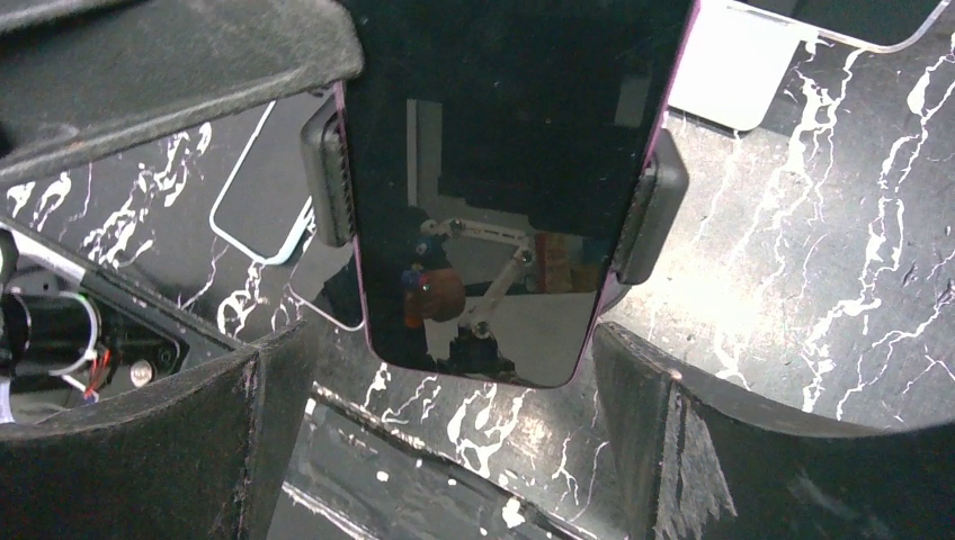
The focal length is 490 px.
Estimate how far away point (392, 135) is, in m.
0.109
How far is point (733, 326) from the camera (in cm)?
30.8
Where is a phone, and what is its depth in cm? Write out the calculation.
Position in the image: (264, 201)
Endpoints: (241, 251), (323, 94)
Size in the image = √((323 − 241)² + (251 − 94)²) = 177 px
Physical size ≈ 13.7 cm
Depth = focal length × physical size ÷ size in the image = 490 × 13.7 ÷ 177 = 37.9 cm
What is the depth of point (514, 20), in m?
0.094
